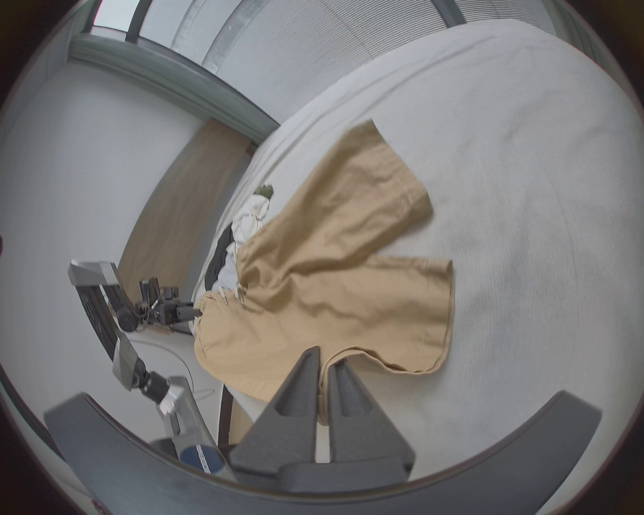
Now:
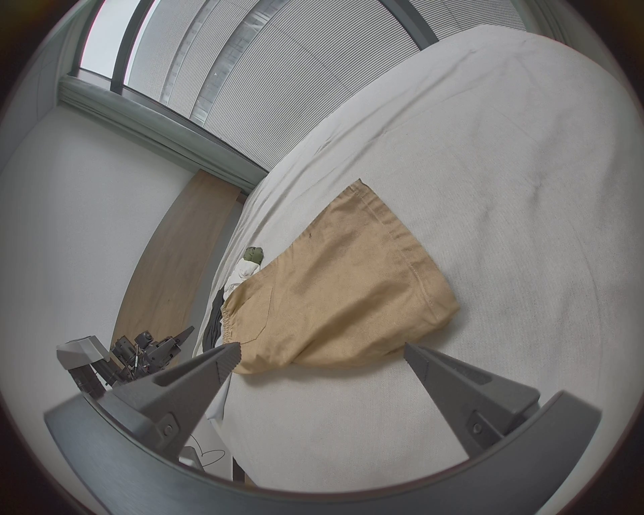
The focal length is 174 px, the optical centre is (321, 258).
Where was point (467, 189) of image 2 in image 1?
[455, 129]
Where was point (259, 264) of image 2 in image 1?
[268, 198]
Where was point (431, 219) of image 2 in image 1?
[424, 147]
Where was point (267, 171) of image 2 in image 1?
[278, 123]
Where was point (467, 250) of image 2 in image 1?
[449, 165]
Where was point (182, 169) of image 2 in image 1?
[194, 117]
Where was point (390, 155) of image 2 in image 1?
[399, 106]
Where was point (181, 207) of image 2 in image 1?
[191, 153]
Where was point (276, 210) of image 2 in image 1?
[288, 153]
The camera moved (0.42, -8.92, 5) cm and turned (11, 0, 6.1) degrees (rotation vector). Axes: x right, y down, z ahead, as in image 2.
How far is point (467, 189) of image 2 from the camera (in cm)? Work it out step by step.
In image 1: (455, 129)
Lens distortion: too large to triangulate
Depth ~ 15.8 cm
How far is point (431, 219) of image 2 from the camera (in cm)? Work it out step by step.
In image 1: (424, 147)
Lens distortion: too large to triangulate
Depth ~ 18.3 cm
